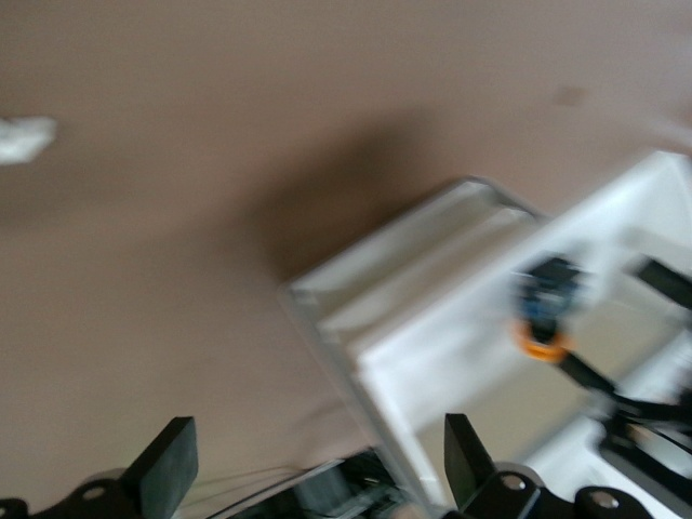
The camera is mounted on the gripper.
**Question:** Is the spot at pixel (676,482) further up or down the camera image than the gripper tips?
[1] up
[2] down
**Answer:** 2

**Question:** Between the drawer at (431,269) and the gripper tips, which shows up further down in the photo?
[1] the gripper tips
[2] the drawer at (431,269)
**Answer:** 1

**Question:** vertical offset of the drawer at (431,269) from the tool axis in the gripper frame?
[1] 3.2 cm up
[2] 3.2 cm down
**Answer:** 1

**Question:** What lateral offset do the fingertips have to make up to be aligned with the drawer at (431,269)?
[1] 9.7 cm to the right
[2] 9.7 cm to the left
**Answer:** 1

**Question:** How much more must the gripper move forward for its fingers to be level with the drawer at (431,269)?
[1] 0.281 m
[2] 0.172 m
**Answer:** 1

